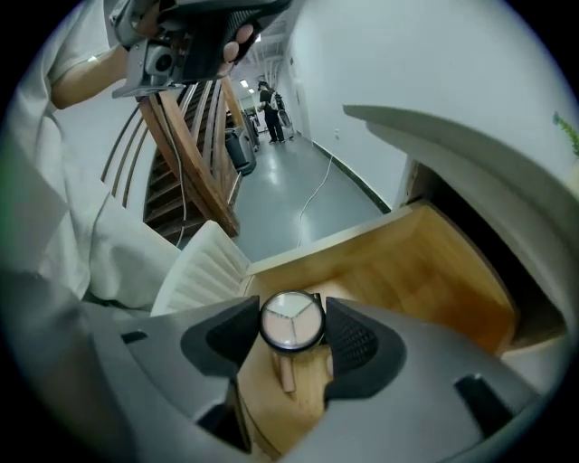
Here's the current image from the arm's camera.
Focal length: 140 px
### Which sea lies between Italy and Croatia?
The Adriatic Sea

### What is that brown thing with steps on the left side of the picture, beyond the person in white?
A wooden staircase

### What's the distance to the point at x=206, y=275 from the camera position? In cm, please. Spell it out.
ten centimetres

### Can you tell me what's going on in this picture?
A gripper holds a round, dark-rimmed item with pale sections over an open wooden drawer, with a staircase and a long hallway beyond.

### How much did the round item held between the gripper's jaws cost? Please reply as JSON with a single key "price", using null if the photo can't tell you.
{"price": null}

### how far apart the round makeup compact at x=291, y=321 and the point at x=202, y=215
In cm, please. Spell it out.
one hundred thirty-eight centimetres

